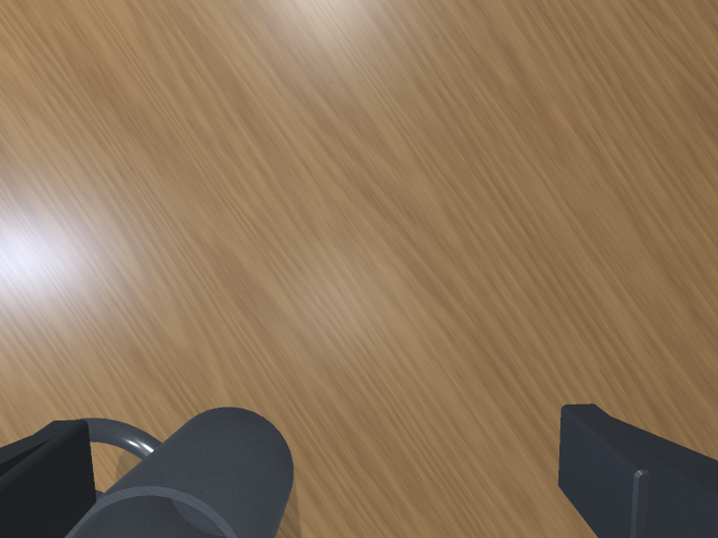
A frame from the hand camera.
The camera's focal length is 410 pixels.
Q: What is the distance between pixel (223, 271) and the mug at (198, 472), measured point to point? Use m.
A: Close to 0.095 metres.
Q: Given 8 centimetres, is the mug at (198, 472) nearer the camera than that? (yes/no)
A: no
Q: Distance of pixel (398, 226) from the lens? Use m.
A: Approximately 0.206 metres.
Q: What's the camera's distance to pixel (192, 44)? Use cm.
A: About 20.8 centimetres from the camera.
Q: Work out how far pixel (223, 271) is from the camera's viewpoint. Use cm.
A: Roughly 20.8 centimetres.
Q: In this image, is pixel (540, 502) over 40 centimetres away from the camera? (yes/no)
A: no
